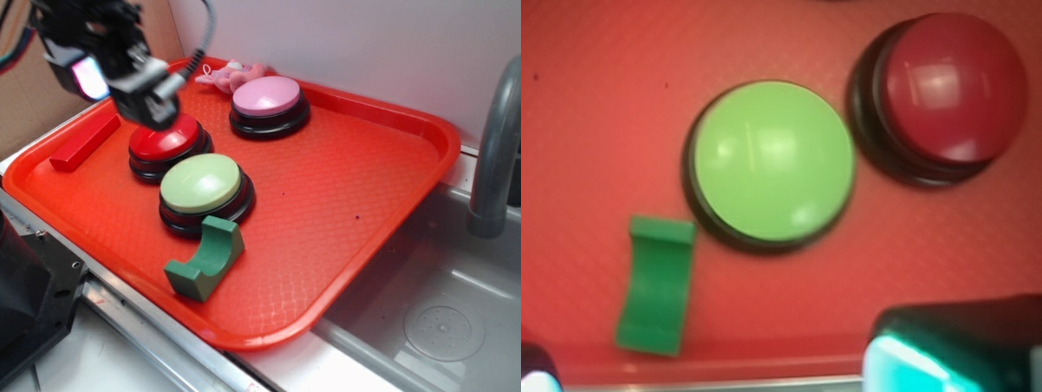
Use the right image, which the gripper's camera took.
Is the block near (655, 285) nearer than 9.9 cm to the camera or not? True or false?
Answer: False
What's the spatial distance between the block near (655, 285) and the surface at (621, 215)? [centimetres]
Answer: 4.7
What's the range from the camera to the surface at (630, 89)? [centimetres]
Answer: 22.4
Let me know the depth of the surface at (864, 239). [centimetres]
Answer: 23.1
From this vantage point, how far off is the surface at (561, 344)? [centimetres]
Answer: 19.9
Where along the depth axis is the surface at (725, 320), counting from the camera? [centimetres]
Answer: 21.4
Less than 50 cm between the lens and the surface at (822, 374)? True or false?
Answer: True
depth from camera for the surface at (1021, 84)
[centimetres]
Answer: 22.0
